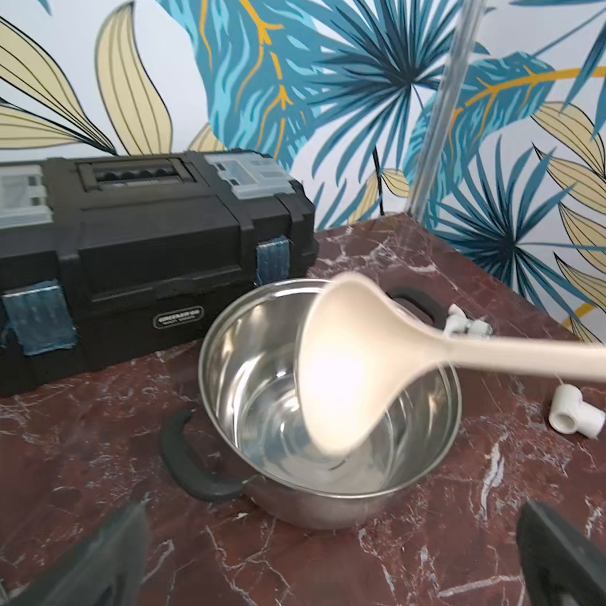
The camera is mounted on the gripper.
Looking at the gripper, is the black handle seen at (x=191, y=477) off to its left or its right? -> left
In the left-right direction, how far is the shiny steel pot seen at (x=245, y=354) from the fingers? Report lengths in millimetres. Roughly is fine. -> left by 98
What's the distance from the claw tips to the black-and-grey toolbox seen at (x=84, y=263)? Report lengths in millimetres. Roughly is fine. Just the number. -> 389
Lateral offset, tool tip to the cream-beige plastic ladle seen at (x=368, y=349)? Report lengths in millimetres. Roughly is fine. -> right by 22
